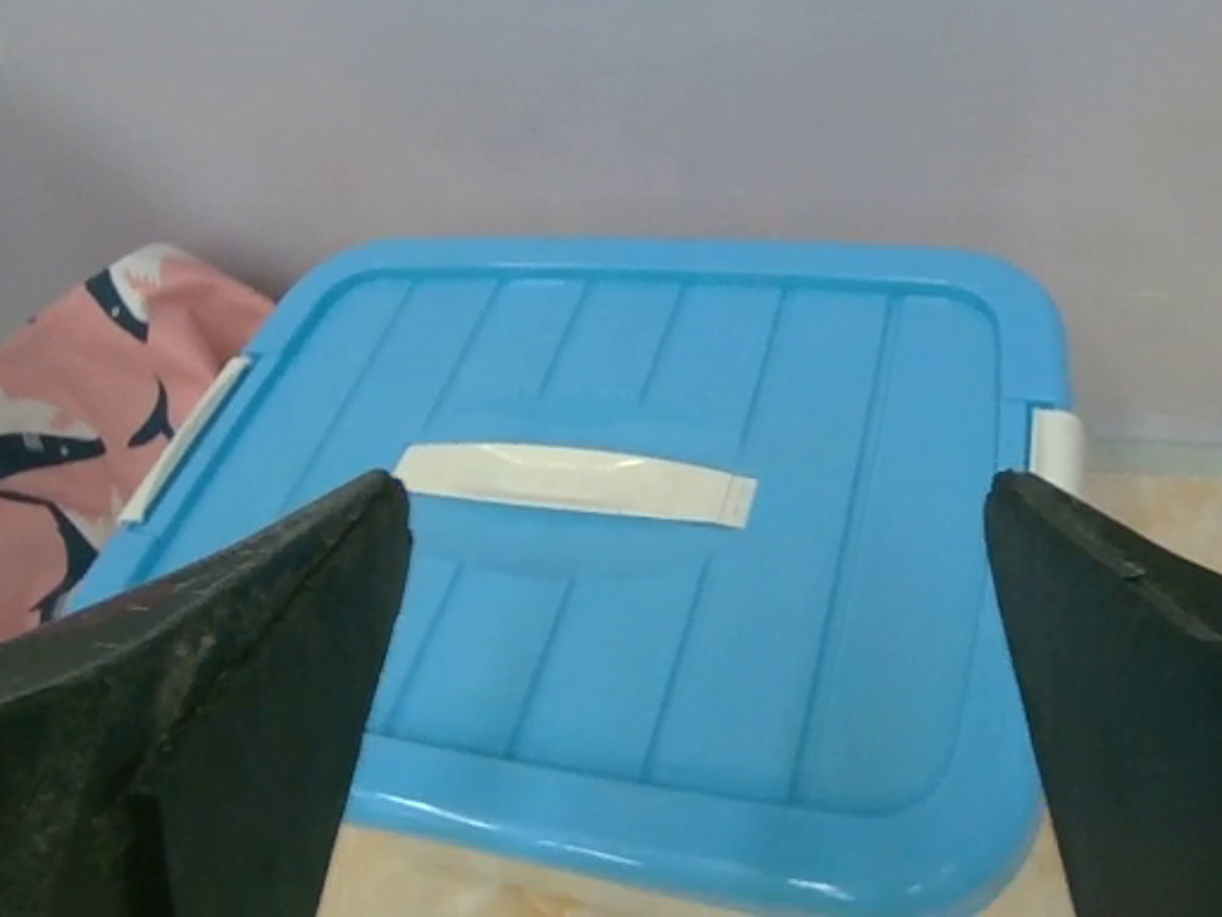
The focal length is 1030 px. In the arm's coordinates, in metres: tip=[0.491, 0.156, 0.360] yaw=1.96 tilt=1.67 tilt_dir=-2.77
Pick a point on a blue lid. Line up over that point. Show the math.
Blue lid: pixel (699, 703)
Going straight down, the gripper lands at: (823, 870)
Error right in the picture ~ -0.032 m
Error up in the picture ~ 0.048 m
Picture right, in the arm's axes = (cos(yaw), sin(yaw)) = (cos(1.96), sin(1.96)) = (-0.379, 0.925)
Picture up, in the arm's axes = (-sin(yaw), cos(yaw)) = (-0.925, -0.379)
Move = error right * picture right + error up * picture up = -0.032 * (-0.379, 0.925) + 0.048 * (-0.925, -0.379) = (-0.032, -0.048) m
Goal = tip + move = (0.491, 0.156) + (-0.032, -0.048) = (0.459, 0.108) m
Length of the move = sqrt((-0.032)**2 + (-0.048)**2) = 0.058 m
Lined up before the move (within 0.02 m)? 0.058 >= 0.02, so no
